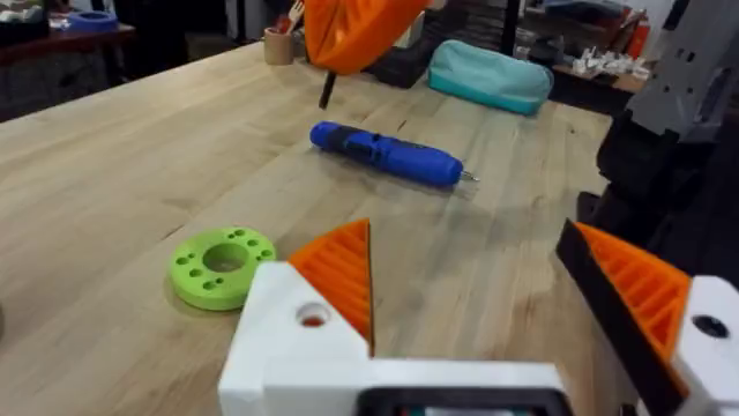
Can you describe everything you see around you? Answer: I see a light wooden table with a lime-green ring with holes, a blue screwdriver-like tool and a teal pouch on it. Orange ribbed fingers with white mounts are in the foreground, and another orange gripper part hangs down from the top. The background is cluttered with assorted items.
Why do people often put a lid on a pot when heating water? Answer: A lid traps heat and steam, so the water boils faster.
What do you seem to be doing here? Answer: Handling objects on a wooden table
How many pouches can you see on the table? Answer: Just one
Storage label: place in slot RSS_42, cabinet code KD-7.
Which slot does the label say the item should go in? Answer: The label says it should go in slot RSS_42.
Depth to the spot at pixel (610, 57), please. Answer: The camera is 148.8 centimeters from the spot at pixel (610, 57).
